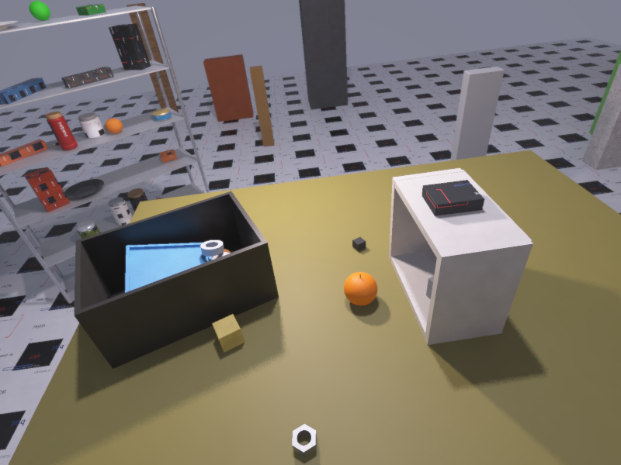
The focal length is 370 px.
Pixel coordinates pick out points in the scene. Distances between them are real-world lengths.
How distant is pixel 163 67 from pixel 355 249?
127.1 cm

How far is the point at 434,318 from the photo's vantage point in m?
0.697

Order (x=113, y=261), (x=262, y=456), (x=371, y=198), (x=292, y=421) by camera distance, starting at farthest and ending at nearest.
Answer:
(x=371, y=198) → (x=113, y=261) → (x=292, y=421) → (x=262, y=456)

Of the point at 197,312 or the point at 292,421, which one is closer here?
the point at 292,421

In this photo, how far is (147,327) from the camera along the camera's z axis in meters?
0.756

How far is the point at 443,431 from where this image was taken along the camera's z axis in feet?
2.013

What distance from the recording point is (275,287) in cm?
86.7

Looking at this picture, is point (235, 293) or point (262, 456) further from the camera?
point (235, 293)

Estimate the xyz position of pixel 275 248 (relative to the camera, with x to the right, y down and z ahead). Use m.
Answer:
(-0.100, 0.045, 1.039)

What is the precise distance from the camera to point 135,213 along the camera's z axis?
1258mm

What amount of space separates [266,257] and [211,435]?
35.1 centimetres

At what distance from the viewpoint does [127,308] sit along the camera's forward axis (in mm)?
711

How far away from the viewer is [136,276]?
0.829 metres

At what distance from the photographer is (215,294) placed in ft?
2.604

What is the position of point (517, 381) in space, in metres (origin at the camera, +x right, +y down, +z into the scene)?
(0.376, 0.271, 0.669)

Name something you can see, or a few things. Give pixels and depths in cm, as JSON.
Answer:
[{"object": "nut", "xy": [306, 448], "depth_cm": 59.3}, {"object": "cube", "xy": [359, 244], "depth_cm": 98.0}, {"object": "box", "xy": [452, 198], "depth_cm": 69.2}]

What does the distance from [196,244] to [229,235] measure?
109 mm

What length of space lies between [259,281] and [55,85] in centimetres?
139.0
